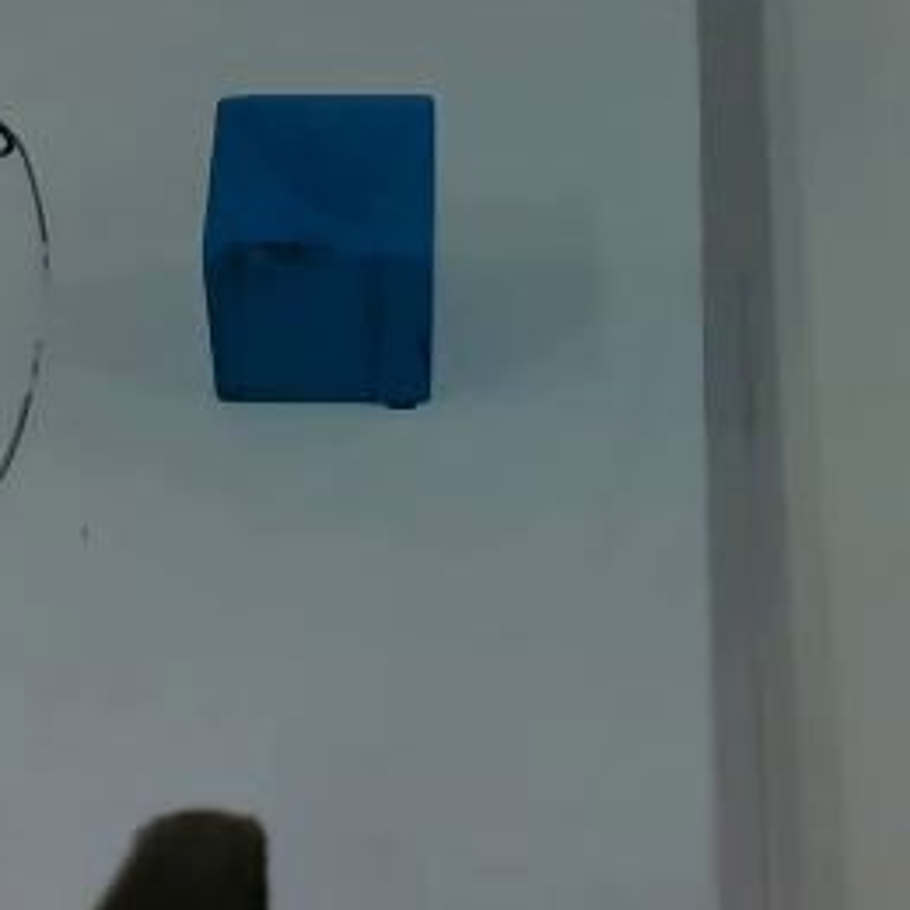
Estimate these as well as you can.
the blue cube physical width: 1.9 inches
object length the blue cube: 2.7 inches
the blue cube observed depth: 17.6 inches
